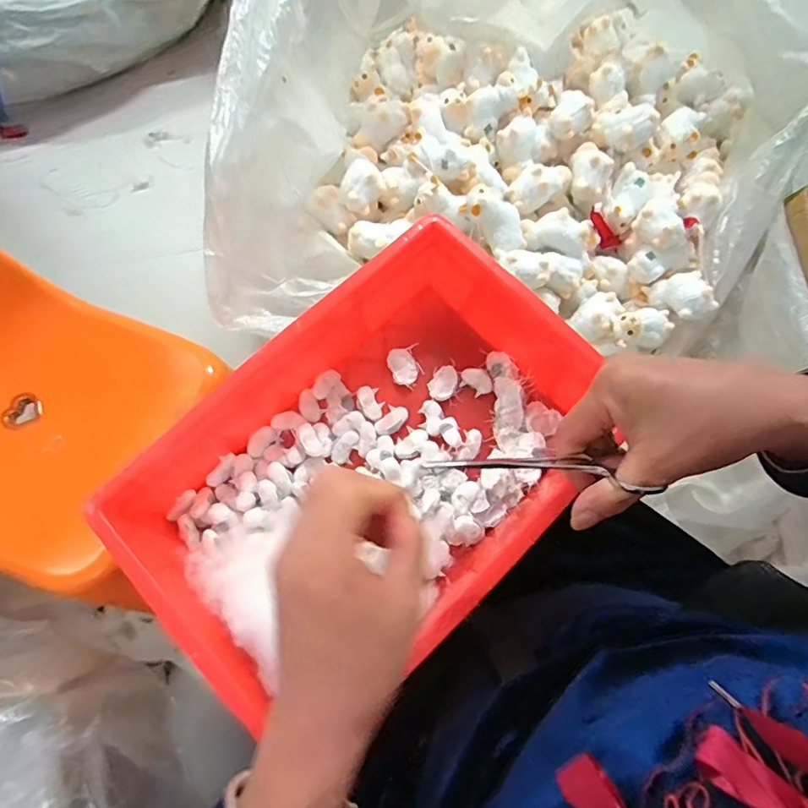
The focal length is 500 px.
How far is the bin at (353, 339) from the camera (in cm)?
40.9
